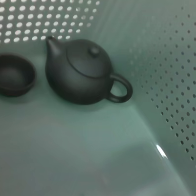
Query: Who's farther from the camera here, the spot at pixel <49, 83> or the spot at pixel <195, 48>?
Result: The spot at pixel <49, 83>.
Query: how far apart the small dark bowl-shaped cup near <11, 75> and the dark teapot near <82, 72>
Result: ~7.6 centimeters.
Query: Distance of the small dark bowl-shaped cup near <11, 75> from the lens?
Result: ~32.4 centimeters.
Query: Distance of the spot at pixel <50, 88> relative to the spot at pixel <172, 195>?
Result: ~18.8 centimeters.
